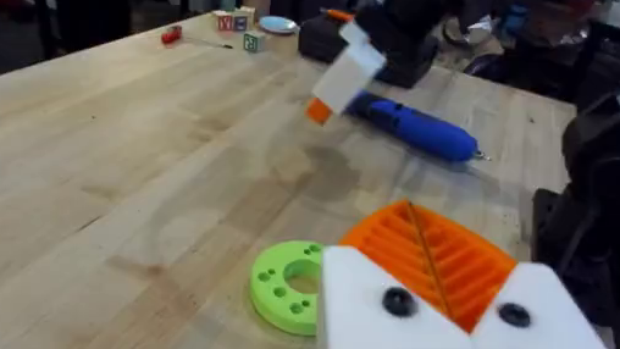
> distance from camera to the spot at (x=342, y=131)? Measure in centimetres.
Around 63.3 cm.
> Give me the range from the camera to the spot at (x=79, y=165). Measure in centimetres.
It's about 47.0 cm away.
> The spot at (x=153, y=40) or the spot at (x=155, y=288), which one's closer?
The nearer one is the spot at (x=155, y=288).
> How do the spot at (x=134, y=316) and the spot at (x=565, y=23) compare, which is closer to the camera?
The spot at (x=134, y=316) is closer to the camera.
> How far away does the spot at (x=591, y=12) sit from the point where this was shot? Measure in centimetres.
174.5 cm from the camera.
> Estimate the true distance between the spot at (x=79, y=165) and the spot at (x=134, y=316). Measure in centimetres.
approx 21.7 cm
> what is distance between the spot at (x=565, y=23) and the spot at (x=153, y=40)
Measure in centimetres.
Somewhere around 156.1 cm.
